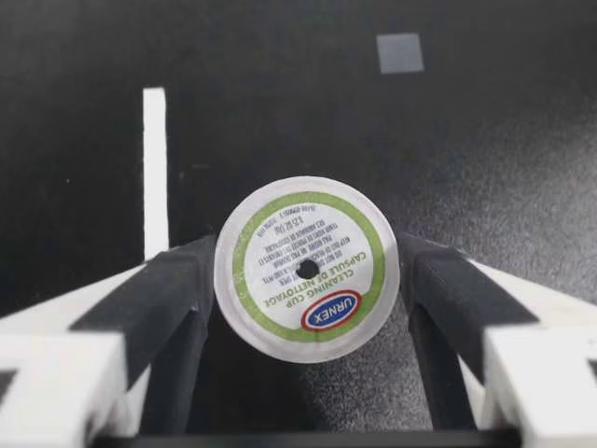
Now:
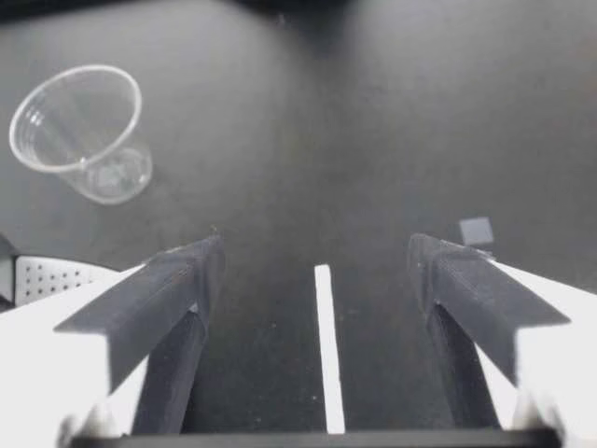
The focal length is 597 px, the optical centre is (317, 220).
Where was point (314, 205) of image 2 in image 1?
out of view
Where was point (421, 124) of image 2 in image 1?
out of view
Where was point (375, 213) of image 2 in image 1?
[247, 12]
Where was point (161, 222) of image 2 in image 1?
out of view
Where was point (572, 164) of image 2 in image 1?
out of view
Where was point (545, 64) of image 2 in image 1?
out of view
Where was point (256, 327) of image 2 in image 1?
[39, 182]
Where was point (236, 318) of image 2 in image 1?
[4, 167]
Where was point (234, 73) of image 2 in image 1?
out of view
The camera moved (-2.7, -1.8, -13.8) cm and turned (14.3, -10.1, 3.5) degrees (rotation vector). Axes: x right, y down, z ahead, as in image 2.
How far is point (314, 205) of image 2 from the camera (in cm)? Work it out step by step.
Match in image 1: out of view, so can't triangulate
Depth ≈ 42.1 cm
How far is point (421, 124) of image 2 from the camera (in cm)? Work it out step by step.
Match in image 1: out of view, so can't triangulate
Depth ≈ 44.5 cm
